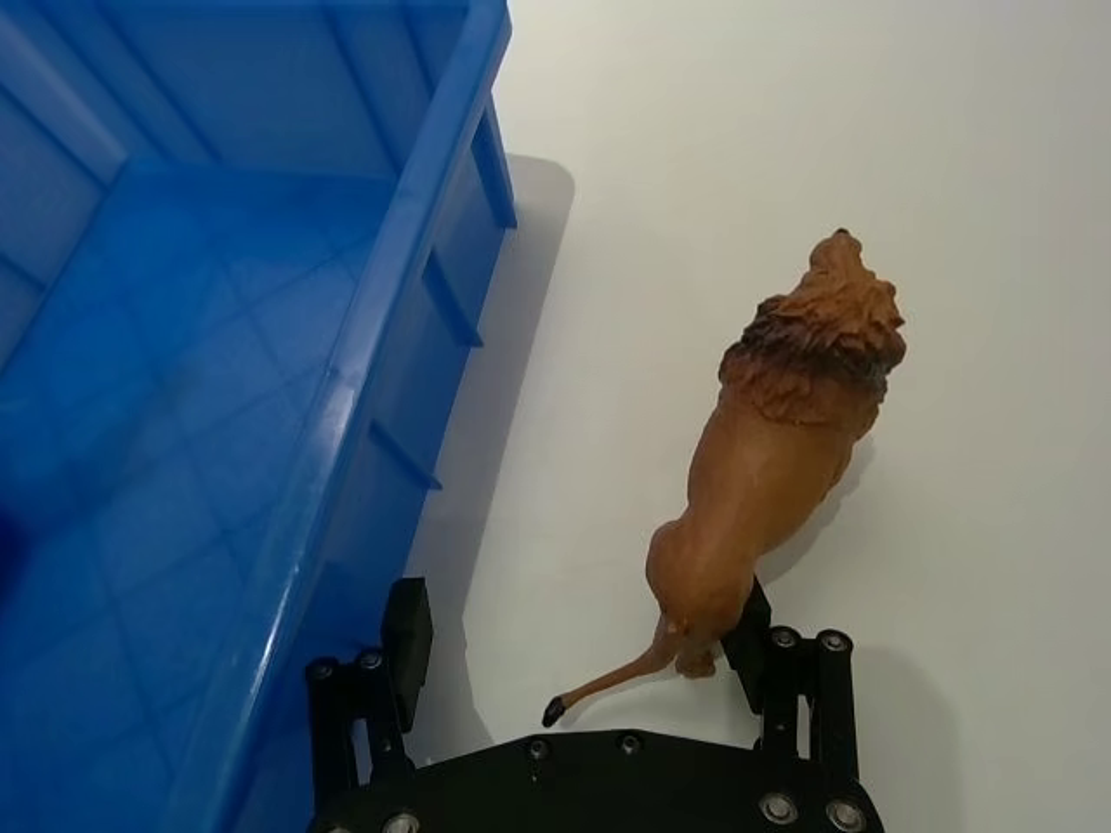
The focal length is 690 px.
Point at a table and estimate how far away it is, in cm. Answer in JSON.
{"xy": [662, 207], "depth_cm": 23.8}
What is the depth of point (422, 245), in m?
0.154
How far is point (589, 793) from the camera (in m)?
0.102
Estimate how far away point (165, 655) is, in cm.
19.7
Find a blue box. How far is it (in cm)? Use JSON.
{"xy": [356, 417], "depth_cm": 14.3}
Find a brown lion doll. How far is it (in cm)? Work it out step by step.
Pixel: (782, 434)
Edges: (656, 673), (862, 261)
Size in the image = √((862 - 656)² + (673 - 261)²) = 461 px
Real size ≈ 10.4 cm
Distance = focal length · real size / size in the image = 690 · 10.4 / 461 = 15.6 cm
